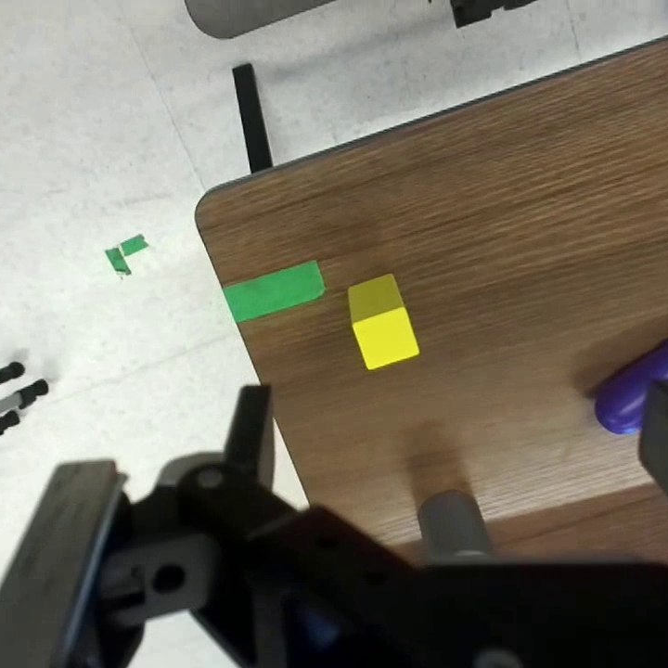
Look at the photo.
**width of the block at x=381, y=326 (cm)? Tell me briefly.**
A gripper closing on the block at x=381, y=326 needs an opening of about 2.9 cm.

